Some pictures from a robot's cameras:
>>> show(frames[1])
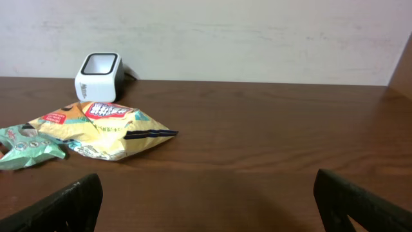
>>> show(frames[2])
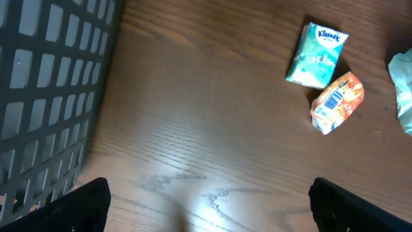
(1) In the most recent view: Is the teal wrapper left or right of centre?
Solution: Right
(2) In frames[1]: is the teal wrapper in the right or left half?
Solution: Left
